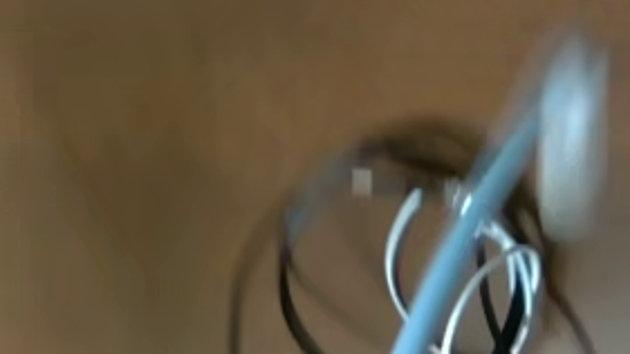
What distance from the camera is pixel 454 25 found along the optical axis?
0.41 metres

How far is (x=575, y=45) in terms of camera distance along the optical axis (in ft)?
1.19

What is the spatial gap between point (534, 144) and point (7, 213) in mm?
488

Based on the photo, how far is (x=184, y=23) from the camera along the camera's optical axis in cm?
53.8

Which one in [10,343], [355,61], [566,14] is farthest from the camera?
[10,343]

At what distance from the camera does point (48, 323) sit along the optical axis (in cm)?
61.1

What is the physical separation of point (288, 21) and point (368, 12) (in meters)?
0.06

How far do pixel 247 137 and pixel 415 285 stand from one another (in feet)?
0.52

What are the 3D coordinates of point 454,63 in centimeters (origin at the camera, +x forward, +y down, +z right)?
(40.2, -6.1, 7.6)

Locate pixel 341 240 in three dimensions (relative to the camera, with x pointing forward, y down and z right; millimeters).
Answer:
(436, 39, 16)

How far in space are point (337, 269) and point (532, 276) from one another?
12.2 centimetres

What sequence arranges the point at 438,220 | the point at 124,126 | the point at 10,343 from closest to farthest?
the point at 438,220 → the point at 124,126 → the point at 10,343

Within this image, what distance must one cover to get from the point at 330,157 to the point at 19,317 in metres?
0.36

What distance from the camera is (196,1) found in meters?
0.53

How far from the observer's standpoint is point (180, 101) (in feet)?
1.75

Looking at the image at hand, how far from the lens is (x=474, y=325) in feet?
1.25

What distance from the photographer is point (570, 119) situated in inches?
14.18

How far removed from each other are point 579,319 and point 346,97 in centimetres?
18.8

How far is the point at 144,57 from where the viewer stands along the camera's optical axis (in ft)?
1.84

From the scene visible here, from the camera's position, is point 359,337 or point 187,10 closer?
point 359,337

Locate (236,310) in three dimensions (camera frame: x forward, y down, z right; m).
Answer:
(0.484, 0.090, -0.052)

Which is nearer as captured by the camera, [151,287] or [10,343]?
[151,287]
